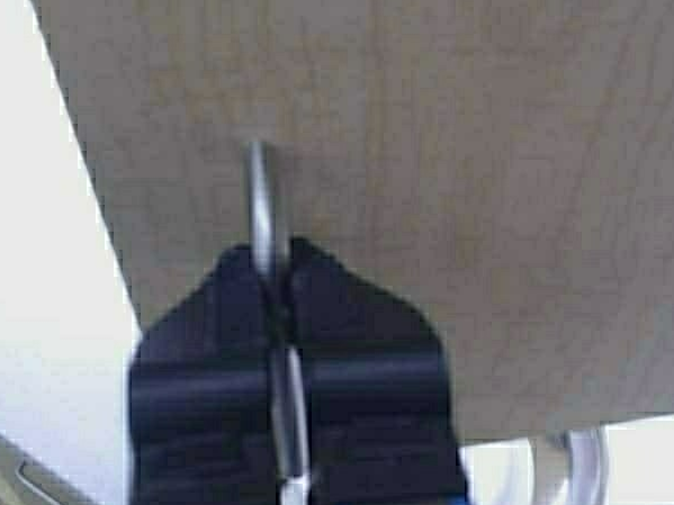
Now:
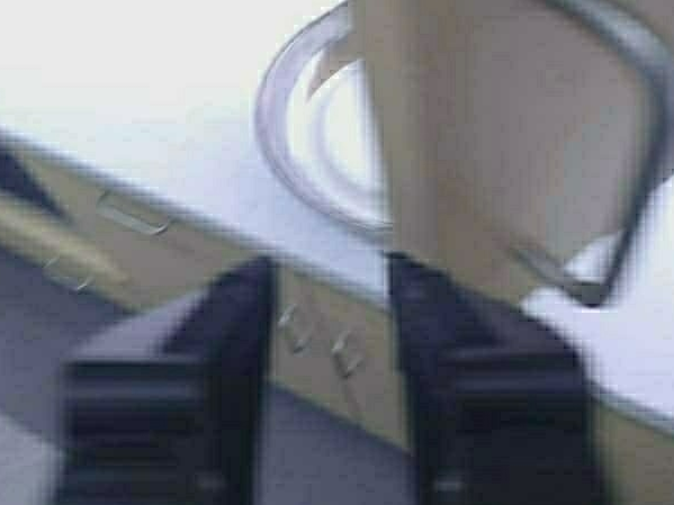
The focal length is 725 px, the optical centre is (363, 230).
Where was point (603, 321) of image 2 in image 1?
out of view
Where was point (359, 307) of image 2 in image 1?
out of view
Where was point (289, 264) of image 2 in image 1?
out of view
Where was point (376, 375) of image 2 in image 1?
out of view
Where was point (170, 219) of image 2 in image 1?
out of view
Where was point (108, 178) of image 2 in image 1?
out of view
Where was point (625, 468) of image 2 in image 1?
out of view
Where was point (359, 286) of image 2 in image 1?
out of view
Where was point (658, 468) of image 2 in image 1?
out of view
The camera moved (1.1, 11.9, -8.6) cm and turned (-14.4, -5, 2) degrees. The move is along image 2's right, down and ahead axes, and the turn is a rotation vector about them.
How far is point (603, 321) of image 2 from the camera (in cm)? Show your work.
In image 1: out of view, so can't triangulate
Depth ≈ 58.1 cm
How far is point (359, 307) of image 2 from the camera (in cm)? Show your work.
In image 1: out of view, so can't triangulate
Depth ≈ 62.3 cm
